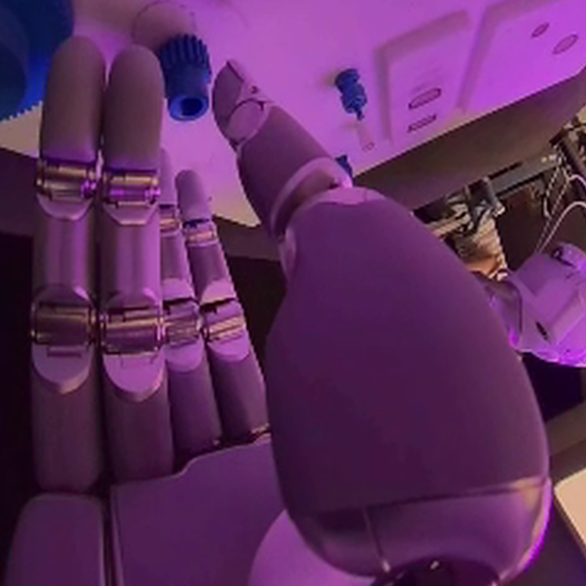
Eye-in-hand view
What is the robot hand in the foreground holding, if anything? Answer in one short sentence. The robot hand is not holding anything.
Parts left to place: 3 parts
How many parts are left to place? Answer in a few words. 3 parts
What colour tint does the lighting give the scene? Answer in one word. Purple
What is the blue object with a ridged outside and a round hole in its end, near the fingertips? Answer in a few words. A small blue plastic gear
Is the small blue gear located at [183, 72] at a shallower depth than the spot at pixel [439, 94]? Yep
